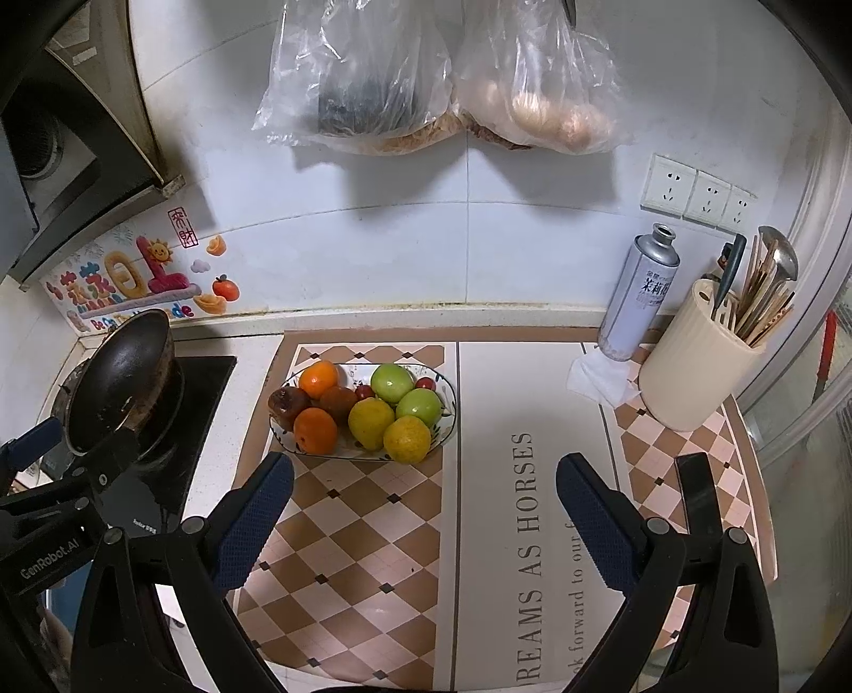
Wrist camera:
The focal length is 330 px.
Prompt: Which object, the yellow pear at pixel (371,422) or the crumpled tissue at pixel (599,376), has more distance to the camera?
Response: The crumpled tissue

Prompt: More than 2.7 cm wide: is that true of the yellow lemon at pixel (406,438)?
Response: Yes

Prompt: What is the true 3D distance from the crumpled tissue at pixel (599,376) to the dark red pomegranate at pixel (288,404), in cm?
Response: 47.2 cm

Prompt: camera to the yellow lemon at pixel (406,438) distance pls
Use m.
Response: 0.374 m

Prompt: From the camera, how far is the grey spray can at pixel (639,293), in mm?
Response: 404 mm

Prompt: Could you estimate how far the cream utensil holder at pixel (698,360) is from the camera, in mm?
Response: 329 mm

